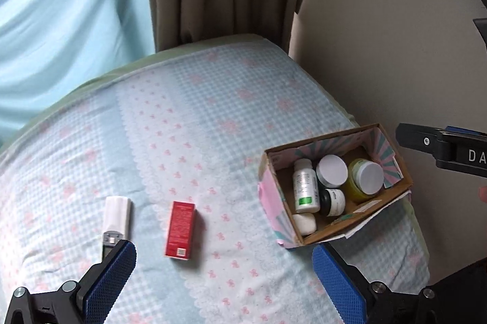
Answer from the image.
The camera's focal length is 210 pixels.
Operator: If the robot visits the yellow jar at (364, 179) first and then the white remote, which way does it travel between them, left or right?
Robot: left
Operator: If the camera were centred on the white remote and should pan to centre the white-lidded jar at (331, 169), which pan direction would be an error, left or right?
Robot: left
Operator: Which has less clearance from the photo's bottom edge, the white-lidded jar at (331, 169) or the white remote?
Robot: the white remote
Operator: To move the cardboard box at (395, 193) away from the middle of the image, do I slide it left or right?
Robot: right
